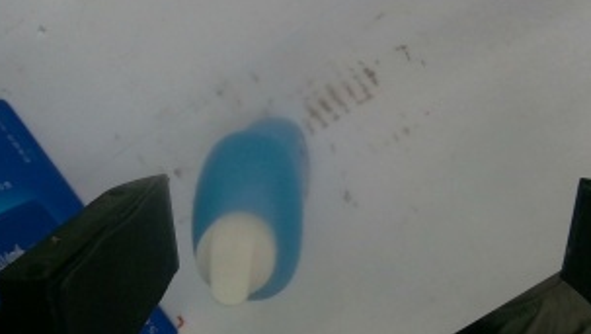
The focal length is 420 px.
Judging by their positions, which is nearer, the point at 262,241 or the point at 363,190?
the point at 262,241

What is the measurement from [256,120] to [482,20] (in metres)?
0.202

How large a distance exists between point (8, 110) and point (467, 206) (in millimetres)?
389

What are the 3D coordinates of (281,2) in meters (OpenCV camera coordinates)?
(-0.010, -0.131, 0.339)

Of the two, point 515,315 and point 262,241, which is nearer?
point 262,241

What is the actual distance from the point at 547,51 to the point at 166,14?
312 millimetres

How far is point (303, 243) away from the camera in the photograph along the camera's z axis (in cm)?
37.1

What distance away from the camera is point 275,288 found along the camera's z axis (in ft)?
0.651

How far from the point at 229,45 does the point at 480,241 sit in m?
0.272

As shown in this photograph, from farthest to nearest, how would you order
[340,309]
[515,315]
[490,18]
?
[515,315]
[340,309]
[490,18]

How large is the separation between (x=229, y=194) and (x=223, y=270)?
3.5cm

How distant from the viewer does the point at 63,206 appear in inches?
13.72

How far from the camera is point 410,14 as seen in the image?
13.17 inches

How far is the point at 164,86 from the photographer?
0.354 meters

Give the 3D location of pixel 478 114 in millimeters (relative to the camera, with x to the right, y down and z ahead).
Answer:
(154, -44, 345)

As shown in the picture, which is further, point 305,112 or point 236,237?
point 305,112

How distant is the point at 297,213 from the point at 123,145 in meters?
0.211

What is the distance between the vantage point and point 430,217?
362 millimetres

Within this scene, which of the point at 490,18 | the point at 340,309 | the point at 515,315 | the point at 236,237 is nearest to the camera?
the point at 236,237

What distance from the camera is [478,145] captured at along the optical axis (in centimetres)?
34.9

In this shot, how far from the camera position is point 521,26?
1.087 ft

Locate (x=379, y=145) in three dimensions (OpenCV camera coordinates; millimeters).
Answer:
(71, -18, 354)

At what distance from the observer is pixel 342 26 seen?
0.339 m
